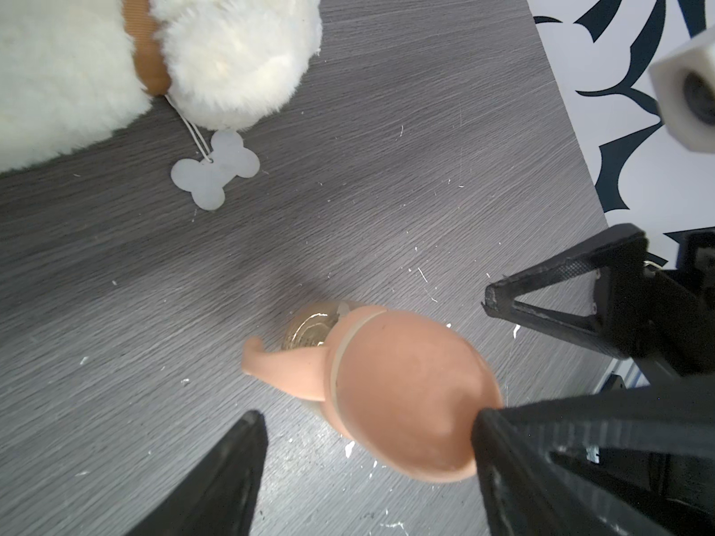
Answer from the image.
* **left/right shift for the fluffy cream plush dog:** left: 13.5 centimetres
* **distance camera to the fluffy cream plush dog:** 12.3 centimetres
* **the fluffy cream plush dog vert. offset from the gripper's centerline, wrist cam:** up: 9.1 centimetres
